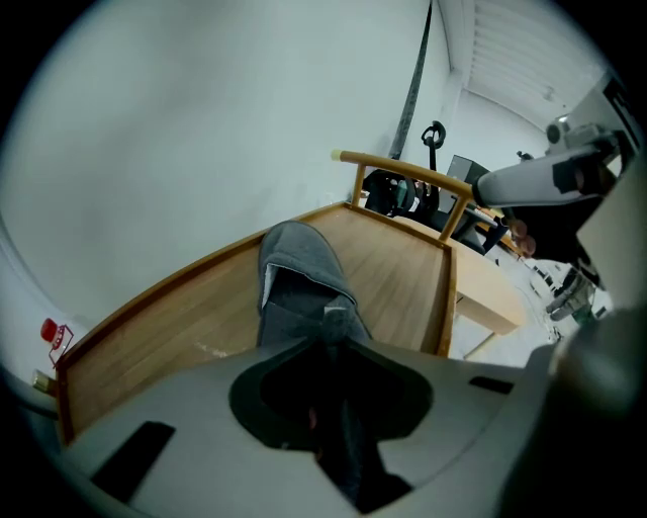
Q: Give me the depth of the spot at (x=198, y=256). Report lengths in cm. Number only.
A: 29.4
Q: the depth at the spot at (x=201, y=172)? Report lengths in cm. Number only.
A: 22.1
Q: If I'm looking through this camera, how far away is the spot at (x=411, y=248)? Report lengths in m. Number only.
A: 0.275
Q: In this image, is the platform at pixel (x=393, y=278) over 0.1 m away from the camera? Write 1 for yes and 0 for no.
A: 1
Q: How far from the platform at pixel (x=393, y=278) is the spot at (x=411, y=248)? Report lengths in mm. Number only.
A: 105
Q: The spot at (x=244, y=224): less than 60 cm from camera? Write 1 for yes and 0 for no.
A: 1
